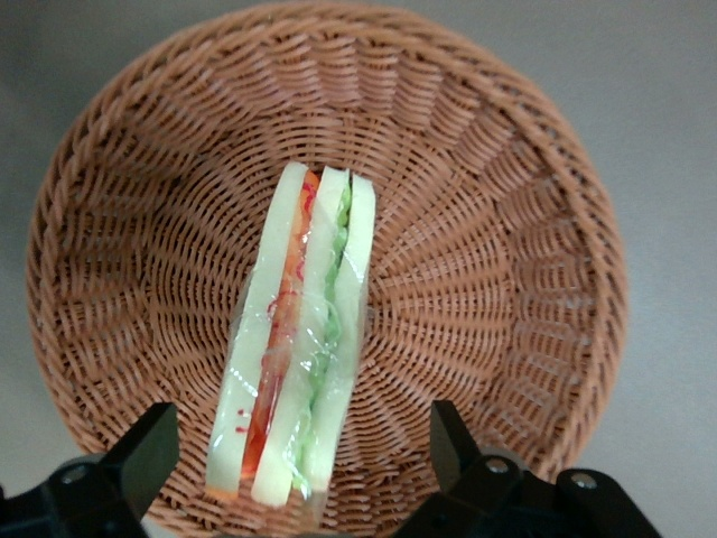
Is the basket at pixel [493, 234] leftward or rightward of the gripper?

right

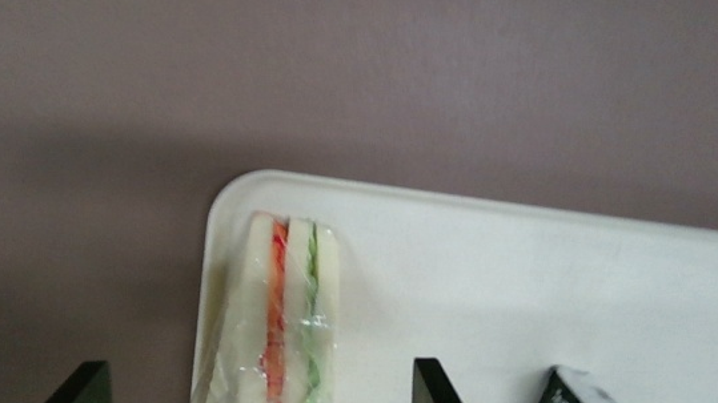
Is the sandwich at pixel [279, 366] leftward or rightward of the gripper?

left

